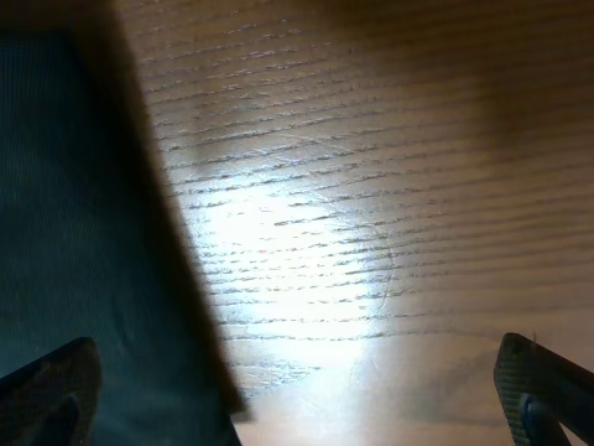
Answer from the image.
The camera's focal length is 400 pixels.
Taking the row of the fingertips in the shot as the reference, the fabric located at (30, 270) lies above it.
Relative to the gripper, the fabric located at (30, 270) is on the left.
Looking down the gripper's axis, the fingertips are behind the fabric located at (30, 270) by 1.9 in.
